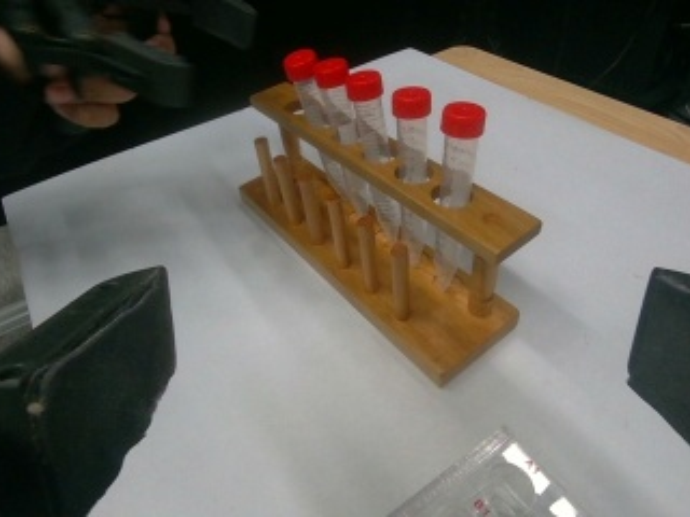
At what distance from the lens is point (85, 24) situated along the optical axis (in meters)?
0.21

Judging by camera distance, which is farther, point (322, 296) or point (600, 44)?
point (600, 44)

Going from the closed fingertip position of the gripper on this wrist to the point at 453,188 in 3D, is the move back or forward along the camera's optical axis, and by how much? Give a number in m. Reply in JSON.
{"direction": "forward", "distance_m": 0.131}

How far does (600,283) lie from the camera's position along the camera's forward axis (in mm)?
309

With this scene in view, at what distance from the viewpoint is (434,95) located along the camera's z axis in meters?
0.52

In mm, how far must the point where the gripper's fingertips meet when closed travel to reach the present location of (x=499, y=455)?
95

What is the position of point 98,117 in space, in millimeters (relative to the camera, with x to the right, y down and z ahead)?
(-156, -89, 297)

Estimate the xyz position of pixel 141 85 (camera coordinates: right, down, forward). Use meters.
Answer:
(-0.095, -0.081, 0.218)

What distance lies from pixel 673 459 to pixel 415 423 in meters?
0.13

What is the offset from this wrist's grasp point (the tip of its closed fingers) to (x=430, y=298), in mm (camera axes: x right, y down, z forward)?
(43, 19, 183)

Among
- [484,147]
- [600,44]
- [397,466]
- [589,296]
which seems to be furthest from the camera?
[600,44]

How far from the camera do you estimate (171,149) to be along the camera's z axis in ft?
1.60

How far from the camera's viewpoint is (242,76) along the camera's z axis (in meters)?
1.32

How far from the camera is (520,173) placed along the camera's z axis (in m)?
0.40

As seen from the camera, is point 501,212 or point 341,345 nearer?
point 501,212

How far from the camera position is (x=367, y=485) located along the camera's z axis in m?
0.23

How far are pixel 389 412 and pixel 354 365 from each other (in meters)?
0.04

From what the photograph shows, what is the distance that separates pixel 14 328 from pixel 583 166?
134.5 cm

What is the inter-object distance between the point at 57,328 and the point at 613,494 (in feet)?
0.81

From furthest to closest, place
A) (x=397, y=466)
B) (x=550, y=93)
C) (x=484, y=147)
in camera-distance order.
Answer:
(x=550, y=93)
(x=484, y=147)
(x=397, y=466)

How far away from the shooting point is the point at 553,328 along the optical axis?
0.941 ft

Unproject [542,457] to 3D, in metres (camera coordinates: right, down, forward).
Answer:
(0.099, 0.100, 0.233)

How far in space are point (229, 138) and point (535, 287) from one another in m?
0.34

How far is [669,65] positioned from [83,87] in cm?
173.5

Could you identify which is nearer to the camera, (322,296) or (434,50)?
(322,296)

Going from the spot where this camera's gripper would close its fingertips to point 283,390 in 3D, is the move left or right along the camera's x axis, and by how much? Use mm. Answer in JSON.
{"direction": "left", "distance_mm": 46}

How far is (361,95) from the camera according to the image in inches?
10.21
